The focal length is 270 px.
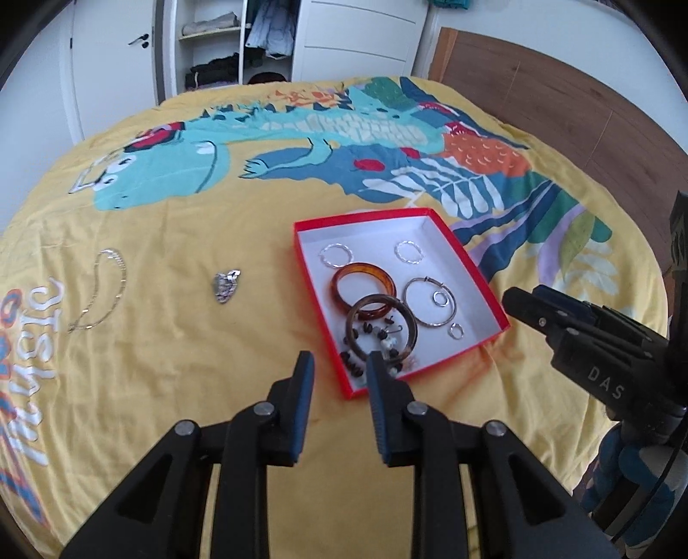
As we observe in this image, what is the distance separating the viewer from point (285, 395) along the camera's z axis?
8.9 centimetres

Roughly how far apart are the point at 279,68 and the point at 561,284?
79.31 inches

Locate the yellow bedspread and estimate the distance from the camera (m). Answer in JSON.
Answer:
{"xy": [193, 387], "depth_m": 0.211}

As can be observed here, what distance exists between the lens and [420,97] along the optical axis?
0.742 meters

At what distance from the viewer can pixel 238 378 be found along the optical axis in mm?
225

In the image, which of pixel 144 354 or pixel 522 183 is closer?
pixel 144 354

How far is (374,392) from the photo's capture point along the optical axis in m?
0.095

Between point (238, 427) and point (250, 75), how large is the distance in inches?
77.68

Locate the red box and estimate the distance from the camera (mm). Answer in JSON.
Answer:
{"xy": [477, 277], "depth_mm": 304}

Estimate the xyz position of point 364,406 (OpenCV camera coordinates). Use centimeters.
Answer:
(2.2, 10.6, 22.5)

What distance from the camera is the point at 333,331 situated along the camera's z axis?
10.50 inches

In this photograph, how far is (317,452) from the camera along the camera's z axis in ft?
0.640

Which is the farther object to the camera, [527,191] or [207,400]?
[527,191]

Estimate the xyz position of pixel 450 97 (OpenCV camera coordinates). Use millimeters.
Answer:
(409, -716, 727)

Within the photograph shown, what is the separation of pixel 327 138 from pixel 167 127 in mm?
475

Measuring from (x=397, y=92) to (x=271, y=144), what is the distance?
65.1 centimetres

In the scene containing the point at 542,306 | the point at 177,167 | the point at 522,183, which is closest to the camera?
the point at 542,306

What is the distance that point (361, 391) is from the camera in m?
0.219

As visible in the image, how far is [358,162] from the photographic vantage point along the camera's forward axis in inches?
18.87
